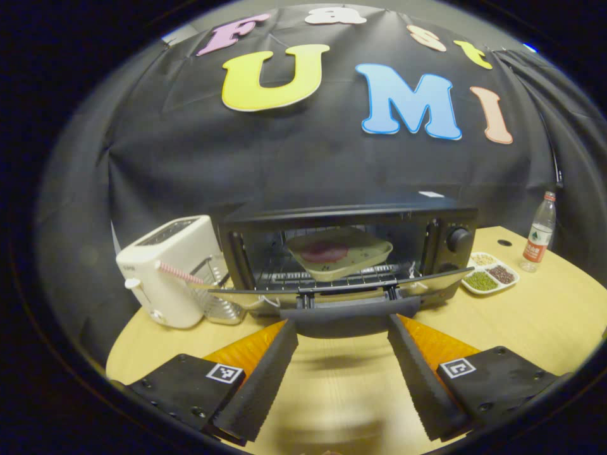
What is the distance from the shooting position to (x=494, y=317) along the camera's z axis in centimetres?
19.4

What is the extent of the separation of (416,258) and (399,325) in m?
0.194

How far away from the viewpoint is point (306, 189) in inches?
21.29

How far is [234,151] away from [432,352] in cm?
59.9

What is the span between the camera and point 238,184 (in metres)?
0.539

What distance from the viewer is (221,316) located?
31.0 centimetres

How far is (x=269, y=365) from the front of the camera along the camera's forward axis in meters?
0.081

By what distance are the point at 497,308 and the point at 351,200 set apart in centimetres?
36.0

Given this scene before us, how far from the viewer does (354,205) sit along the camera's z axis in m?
0.247

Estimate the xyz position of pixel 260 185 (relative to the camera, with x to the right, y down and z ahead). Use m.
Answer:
(-0.122, -0.131, 0.541)

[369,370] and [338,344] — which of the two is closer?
[369,370]

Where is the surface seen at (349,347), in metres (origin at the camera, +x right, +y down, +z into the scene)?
(0.059, 0.196, 0.236)

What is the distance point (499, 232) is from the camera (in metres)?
0.491

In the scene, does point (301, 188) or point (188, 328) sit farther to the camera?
point (301, 188)

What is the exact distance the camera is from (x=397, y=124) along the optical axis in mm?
477

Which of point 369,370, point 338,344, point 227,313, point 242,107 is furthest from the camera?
point 242,107

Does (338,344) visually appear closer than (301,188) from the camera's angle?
Yes

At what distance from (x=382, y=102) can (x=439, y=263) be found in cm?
53.4

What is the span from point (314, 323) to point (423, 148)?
0.614 metres

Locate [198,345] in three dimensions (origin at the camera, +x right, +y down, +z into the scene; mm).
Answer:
(-194, 226, 260)

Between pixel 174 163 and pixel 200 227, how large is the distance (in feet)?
1.051

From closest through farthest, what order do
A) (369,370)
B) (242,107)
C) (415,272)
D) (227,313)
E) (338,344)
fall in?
(369,370) < (338,344) < (415,272) < (227,313) < (242,107)

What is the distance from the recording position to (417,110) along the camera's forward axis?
1.505ft
